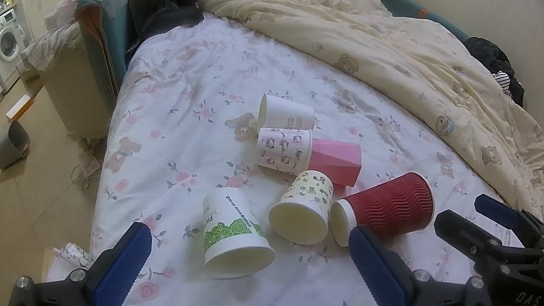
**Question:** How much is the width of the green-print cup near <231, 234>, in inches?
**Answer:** Approximately 2.3 inches.

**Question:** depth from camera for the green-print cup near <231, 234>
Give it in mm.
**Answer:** The depth is 203 millimeters.

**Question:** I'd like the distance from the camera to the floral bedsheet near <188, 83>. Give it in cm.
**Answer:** Its depth is about 45.3 centimeters.

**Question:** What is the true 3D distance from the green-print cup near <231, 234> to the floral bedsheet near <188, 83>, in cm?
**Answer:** The distance is about 35.4 centimeters.

